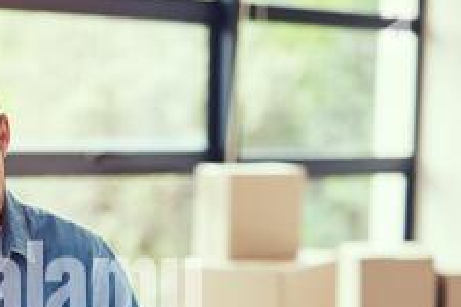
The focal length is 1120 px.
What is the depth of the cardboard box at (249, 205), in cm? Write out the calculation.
Edges: (193, 211), (302, 211)
True size: about 27.4 cm
Size in the image = 302 - 193 = 109 px
Depth = focal length * true size / size in the image = 1120 * 27.4 / 109 = 281.5 cm
